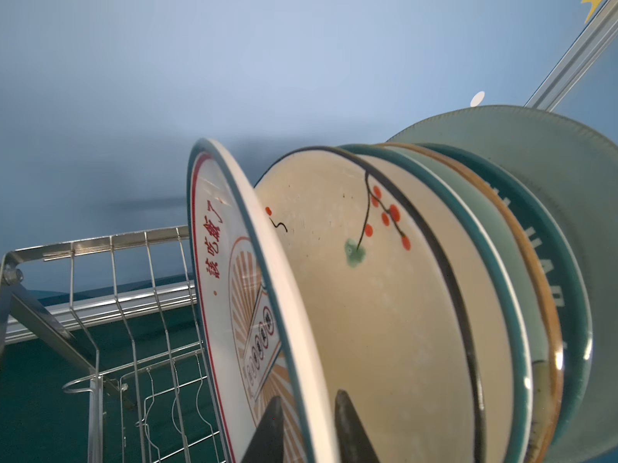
Seen from the camera, the spot at x=550, y=197 lies at a depth of 134 millimeters.
The distance from the camera to the spot at x=107, y=144 is 278 millimeters.
Given the spot at x=213, y=277 and the spot at x=342, y=125, the farther one from the lens is the spot at x=342, y=125.
The spot at x=285, y=139 lies at roughly 358 millimeters from the camera.
Along the optical axis, the spot at x=350, y=132 is offset behind the spot at x=309, y=153 by 282 millimeters.
The Euclidean distance from the spot at x=107, y=144 to the spot at x=309, y=153 measures 277 millimeters.
